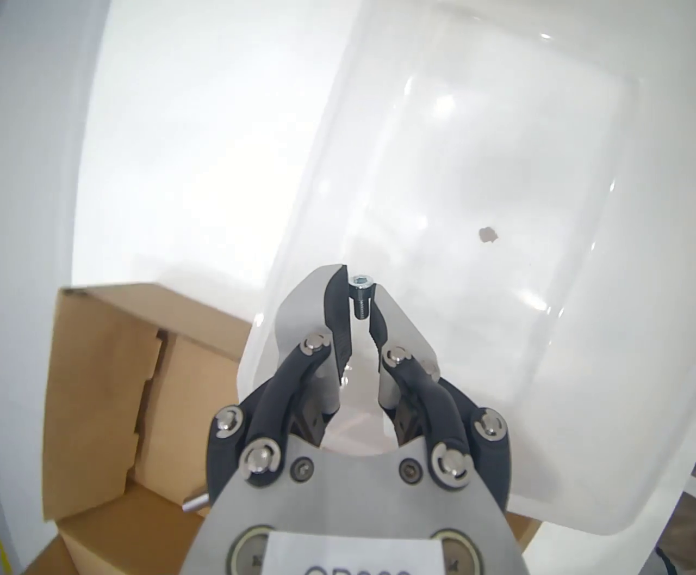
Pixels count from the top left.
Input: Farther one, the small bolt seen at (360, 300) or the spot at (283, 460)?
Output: the small bolt seen at (360, 300)
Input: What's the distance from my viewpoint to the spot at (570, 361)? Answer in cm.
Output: approximately 19.6 centimetres
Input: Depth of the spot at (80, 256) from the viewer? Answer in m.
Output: approximately 0.221 metres
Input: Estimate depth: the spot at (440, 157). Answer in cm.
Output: approximately 18.6 centimetres
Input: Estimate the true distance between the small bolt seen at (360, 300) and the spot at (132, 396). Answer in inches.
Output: approximately 8.4 inches
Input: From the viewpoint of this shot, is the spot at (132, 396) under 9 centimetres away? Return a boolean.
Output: false
